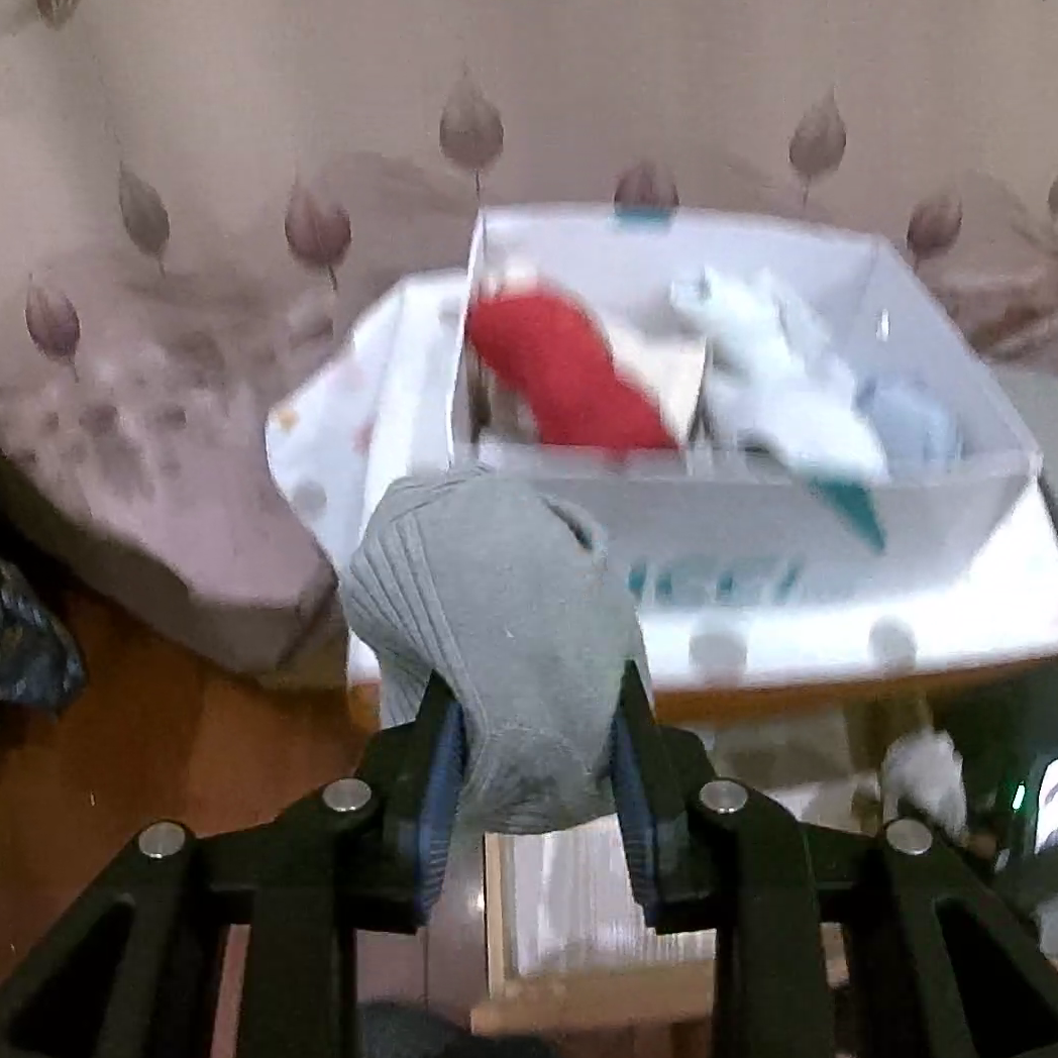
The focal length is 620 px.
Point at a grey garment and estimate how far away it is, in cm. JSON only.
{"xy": [502, 621], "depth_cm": 11.0}
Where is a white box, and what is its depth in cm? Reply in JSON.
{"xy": [745, 520], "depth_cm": 26.1}
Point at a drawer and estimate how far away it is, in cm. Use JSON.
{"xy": [595, 914], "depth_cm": 40.6}
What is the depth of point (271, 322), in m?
0.531
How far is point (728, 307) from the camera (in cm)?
39.0
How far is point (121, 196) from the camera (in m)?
0.394
